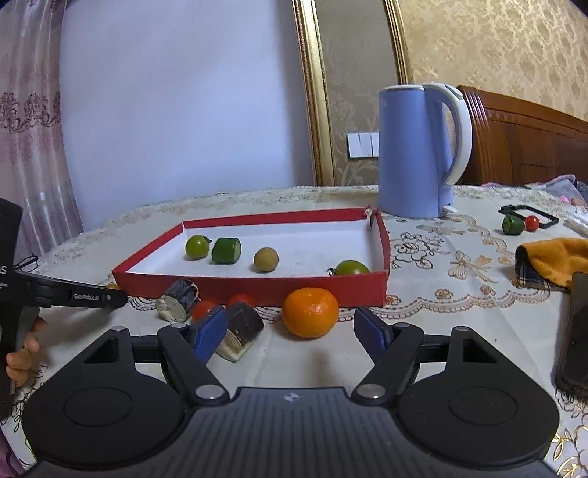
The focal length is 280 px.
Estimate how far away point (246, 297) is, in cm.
24.0
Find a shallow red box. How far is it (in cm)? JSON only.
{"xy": [311, 241], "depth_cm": 38.2}
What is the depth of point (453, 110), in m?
0.326
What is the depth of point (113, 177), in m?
1.073
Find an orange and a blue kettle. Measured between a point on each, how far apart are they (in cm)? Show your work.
Orange: pixel (311, 309), depth ≈ 19.9 cm
Blue kettle: pixel (417, 168), depth ≈ 40.7 cm
Difference in the image plane ≈ 26.0 cm
Depth difference = 40.7 − 19.9 = 20.8 cm
Distance = √(difference in the image plane² + depth difference²) = √(26.0² + 20.8²) = 33.3 cm
